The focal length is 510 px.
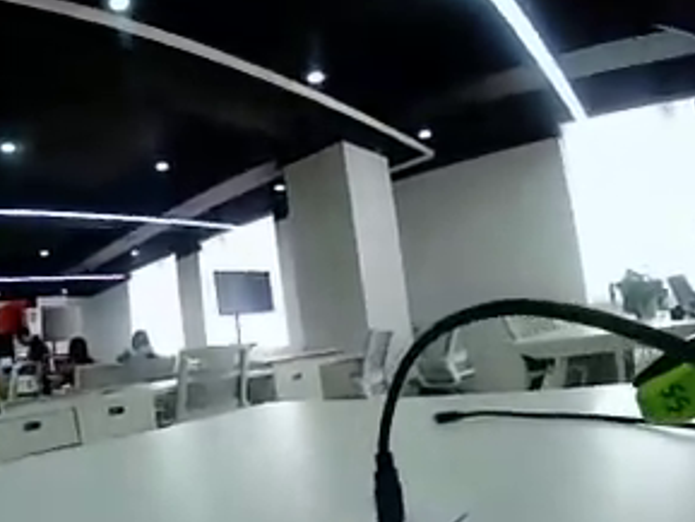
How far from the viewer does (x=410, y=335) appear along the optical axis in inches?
184.48

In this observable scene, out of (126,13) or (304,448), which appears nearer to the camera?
(304,448)

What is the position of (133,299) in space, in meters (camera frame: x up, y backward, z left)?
(-0.421, -6.085, 2.725)

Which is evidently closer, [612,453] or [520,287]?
[612,453]

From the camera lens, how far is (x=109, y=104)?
352.8 cm

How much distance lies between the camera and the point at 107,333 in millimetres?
5951

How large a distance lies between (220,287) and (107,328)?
9.656 feet

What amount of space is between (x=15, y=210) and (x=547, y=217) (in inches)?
213.36

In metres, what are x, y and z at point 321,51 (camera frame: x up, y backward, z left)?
(1.525, -3.479, 0.197)

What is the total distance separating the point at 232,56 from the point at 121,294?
4.099 metres

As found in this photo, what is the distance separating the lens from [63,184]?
15.041 ft

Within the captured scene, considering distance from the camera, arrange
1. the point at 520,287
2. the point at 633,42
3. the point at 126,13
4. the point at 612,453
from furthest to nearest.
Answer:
the point at 520,287, the point at 633,42, the point at 126,13, the point at 612,453

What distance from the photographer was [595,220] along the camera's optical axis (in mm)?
4339

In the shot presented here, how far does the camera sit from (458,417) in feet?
1.851

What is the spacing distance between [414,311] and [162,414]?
372.7 centimetres

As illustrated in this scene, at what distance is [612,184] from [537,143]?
3.027 feet

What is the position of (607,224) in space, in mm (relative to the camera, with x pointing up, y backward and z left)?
(398, -4258, -2367)

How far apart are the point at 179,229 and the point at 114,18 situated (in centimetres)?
393.9

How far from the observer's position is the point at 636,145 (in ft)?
13.301

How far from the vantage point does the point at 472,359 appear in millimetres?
4765

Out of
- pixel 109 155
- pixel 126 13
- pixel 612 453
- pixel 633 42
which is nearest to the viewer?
pixel 612 453

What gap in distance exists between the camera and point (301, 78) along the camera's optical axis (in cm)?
375.4

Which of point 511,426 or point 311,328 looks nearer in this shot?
point 511,426
